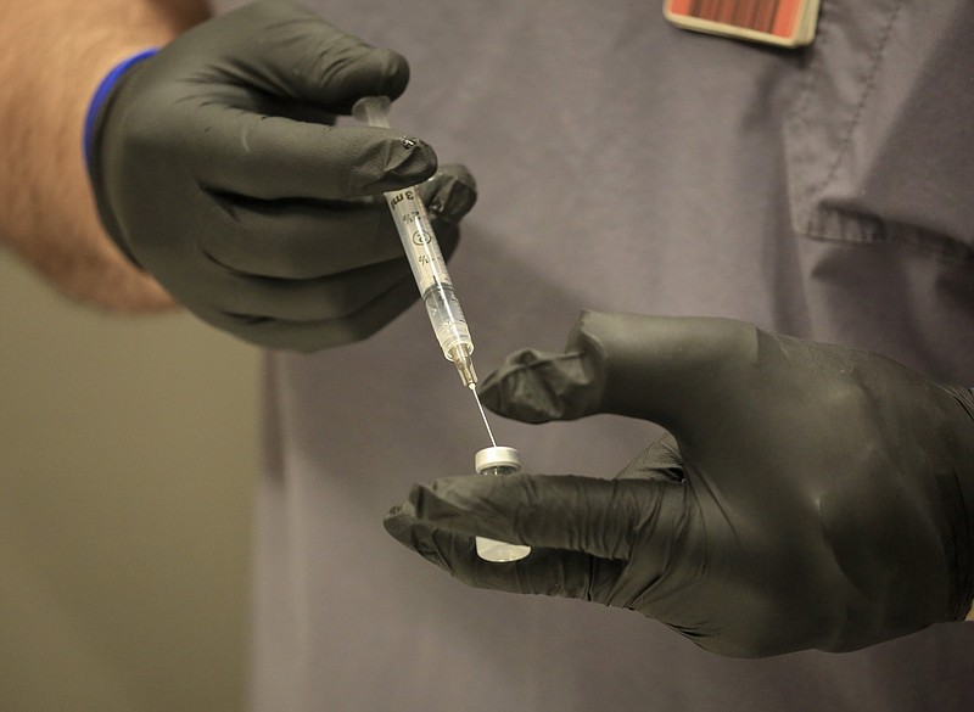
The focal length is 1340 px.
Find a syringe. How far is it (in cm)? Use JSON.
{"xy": [425, 259], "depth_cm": 42.5}
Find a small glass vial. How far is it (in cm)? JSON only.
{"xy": [498, 469], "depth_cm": 36.1}
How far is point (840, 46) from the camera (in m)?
0.434
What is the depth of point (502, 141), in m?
0.486
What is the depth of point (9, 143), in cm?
55.8
